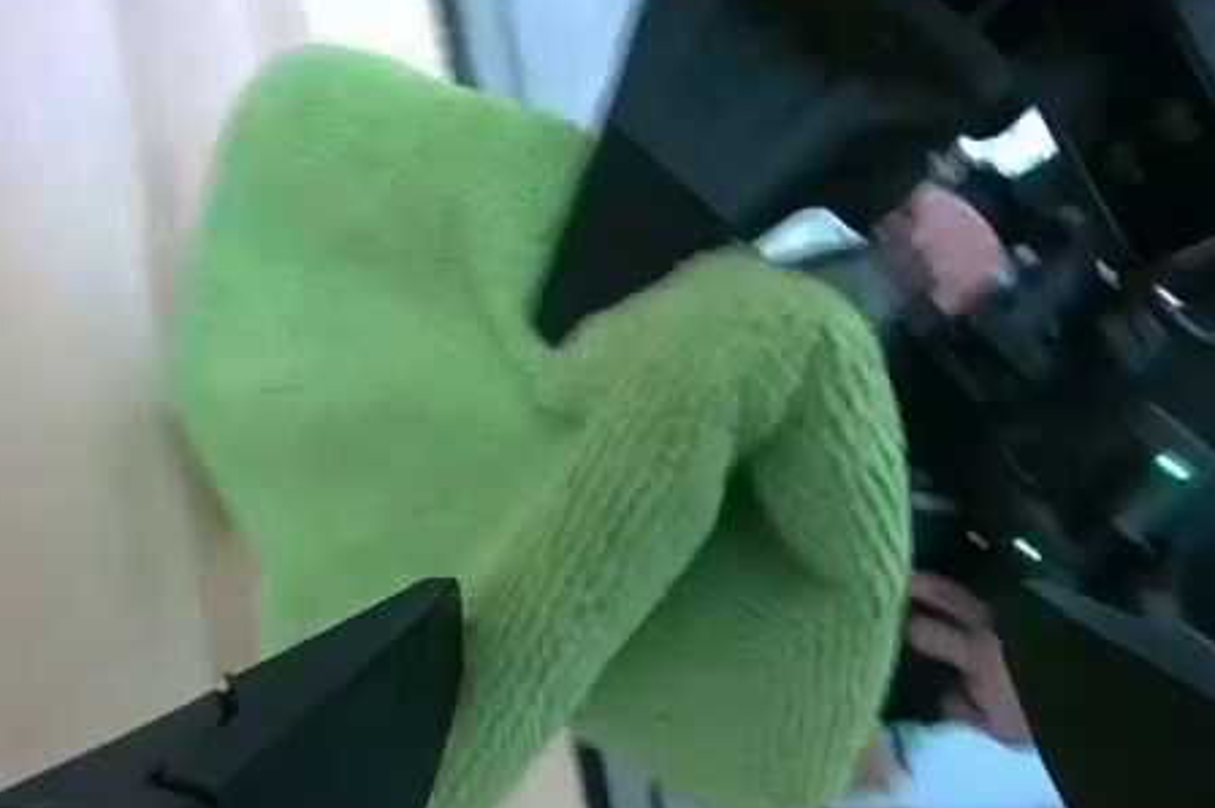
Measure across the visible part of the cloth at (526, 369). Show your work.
Actual size ≈ 11.6 cm
Opposite edges: (452, 88), (629, 757)
Size in pixels = √((629 − 452)² + (757 − 88)²) = 692 px
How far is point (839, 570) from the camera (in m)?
0.121
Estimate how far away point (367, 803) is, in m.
0.080
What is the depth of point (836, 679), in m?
0.126
